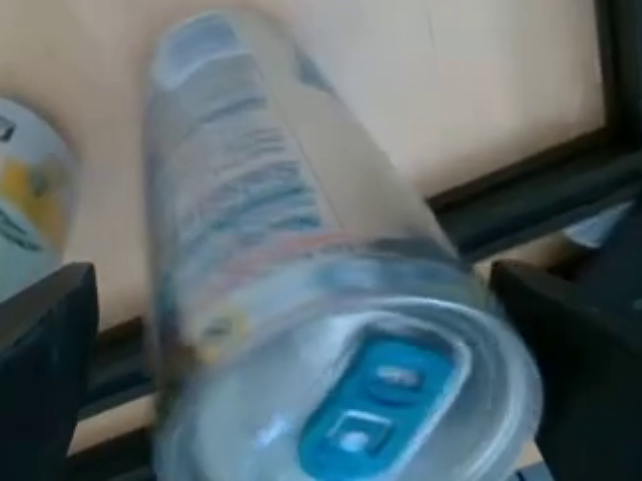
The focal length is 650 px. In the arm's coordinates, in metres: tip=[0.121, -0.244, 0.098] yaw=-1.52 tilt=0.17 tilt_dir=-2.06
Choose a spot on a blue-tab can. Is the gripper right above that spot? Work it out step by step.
Blue-tab can: pixel (319, 364)
Spot straight below the gripper: (288, 307)
Error right in the picture ≈ 0.000 m
Error up in the picture ≈ 0.004 m
Picture right, in the arm's axes = (cos(yaw), sin(yaw)) = (cos(-1.52), sin(-1.52)) = (0.051, -0.999)
Picture up, in the arm's axes = (-sin(yaw), cos(yaw)) = (0.999, 0.051)
Move = error right × picture right + error up × picture up = 0.000 × (0.051, -0.999) + 0.004 × (0.999, 0.051) = (0.004, 0.000) m
Goal = tip + move = (0.121, -0.244) + (0.004, 0.000) = (0.125, -0.244) m
Distance to move = √(0.004² + 0.000²) = 0.004 m
Lined up (within 0.02 m)? 0.004 < 0.02, so yes
